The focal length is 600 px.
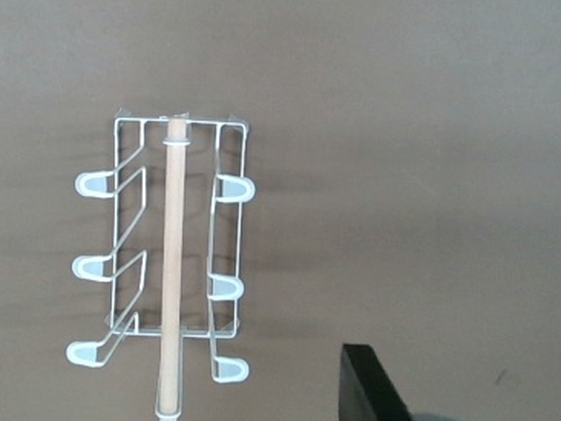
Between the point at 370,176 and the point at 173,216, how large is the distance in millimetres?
263

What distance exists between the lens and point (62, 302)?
0.619 metres

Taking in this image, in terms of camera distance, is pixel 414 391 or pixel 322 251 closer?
pixel 322 251

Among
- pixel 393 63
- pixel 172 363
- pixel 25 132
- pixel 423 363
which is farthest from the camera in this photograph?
pixel 423 363

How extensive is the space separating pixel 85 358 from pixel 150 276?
0.158 meters

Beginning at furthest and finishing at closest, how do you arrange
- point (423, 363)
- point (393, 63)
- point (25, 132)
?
1. point (423, 363)
2. point (393, 63)
3. point (25, 132)

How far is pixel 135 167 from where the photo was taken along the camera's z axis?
0.596 metres

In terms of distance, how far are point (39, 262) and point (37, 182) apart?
0.085 metres

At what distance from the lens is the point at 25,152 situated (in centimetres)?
57.8

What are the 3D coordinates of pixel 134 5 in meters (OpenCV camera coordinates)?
(-0.145, -0.204, 0.561)

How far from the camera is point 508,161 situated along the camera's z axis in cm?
65.2

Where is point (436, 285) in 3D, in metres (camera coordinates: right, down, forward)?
(0.164, 0.079, 0.672)

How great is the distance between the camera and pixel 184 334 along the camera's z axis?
639mm

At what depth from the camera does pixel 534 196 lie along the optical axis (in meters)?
0.665

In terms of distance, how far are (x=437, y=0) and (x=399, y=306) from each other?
1.059 ft

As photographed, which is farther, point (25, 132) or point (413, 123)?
point (413, 123)

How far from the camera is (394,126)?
0.626 meters

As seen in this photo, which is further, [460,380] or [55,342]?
[460,380]

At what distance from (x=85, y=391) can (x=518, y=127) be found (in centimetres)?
54.0

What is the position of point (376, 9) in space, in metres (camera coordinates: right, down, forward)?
(0.095, -0.202, 0.597)

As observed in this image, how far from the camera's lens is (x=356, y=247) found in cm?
65.0

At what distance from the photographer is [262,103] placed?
60.1cm

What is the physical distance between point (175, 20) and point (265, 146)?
157 millimetres
